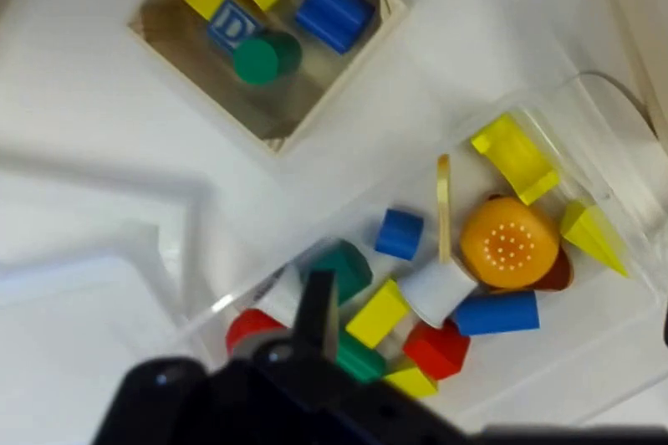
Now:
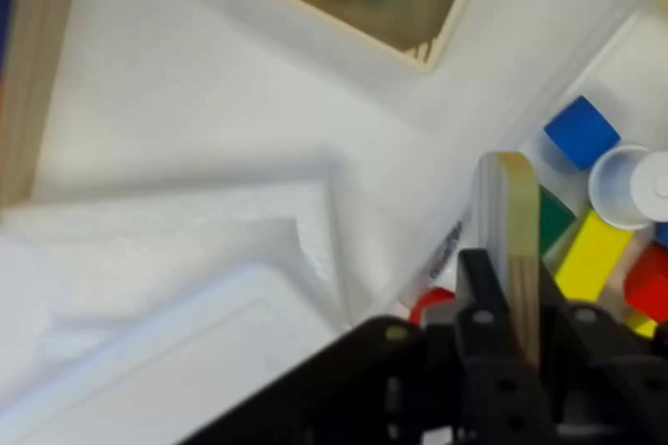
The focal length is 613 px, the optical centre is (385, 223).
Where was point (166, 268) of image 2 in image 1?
[46, 234]
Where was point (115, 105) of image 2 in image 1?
[30, 93]
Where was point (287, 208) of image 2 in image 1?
[154, 217]
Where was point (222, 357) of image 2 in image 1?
[76, 319]
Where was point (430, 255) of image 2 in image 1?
[258, 284]
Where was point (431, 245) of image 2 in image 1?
[261, 276]
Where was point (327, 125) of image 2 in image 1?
[204, 159]
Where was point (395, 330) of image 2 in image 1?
on the gripper
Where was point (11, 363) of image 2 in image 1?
out of view
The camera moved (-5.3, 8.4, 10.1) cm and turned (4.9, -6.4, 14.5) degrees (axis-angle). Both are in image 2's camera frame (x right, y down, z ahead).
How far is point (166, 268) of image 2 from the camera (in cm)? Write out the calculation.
Match in image 1: (46, 234)
Lens distortion: small
With the camera's turn undone = (46, 234) rotated by (-4.9, 6.4, -14.5) degrees = (146, 357)
Parallax in y = 357 - 268 = 89 px
Pixels from centre = 357 - 223 = 134 px
Depth = (focal length * move down - pixels from centre * move ahead) / parallax = (613 * 8.4 - 134 * 10.1) / 89 = (5149.2 - 1353.4) / 89 = 3795.8 / 89 = 42.6 cm
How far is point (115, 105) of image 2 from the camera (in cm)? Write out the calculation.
Match in image 1: (30, 93)
Lens distortion: small
With the camera's turn undone = (30, 93) rotated by (-4.9, 6.4, -14.5) degrees = (105, 230)
Parallax in y = 230 - 105 = 125 px
Pixels from centre = 230 - 223 = 7 px
Depth = (focal length * move down - pixels from centre * move ahead) / parallax = (613 * 8.4 - 7 * 10.1) / 125 = (5149.2 - 70.7) / 125 = 5078.5 / 125 = 40.6 cm
